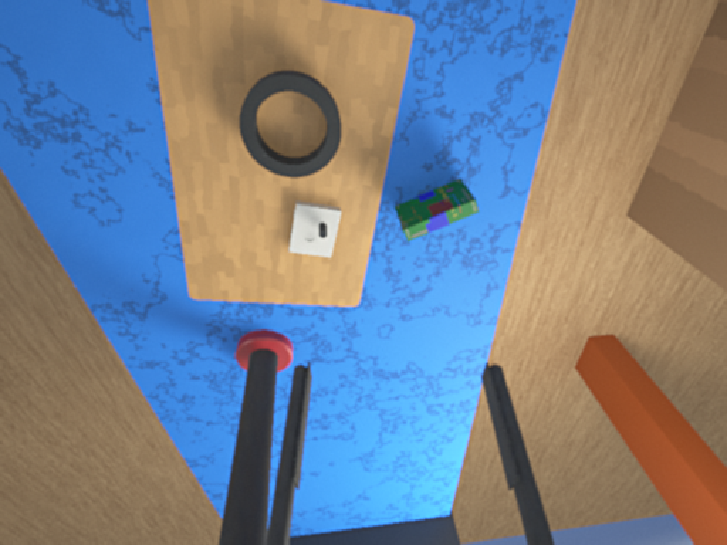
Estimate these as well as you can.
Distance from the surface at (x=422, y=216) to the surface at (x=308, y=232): 14.7 centimetres
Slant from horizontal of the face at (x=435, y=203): 90°
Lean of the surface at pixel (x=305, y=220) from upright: 90°
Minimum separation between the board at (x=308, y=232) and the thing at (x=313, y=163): 4.0 centimetres
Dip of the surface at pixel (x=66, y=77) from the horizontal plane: 0°
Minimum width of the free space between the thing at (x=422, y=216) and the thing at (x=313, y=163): 10.8 centimetres
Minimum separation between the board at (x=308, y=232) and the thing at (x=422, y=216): 6.9 centimetres
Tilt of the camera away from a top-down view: 38°
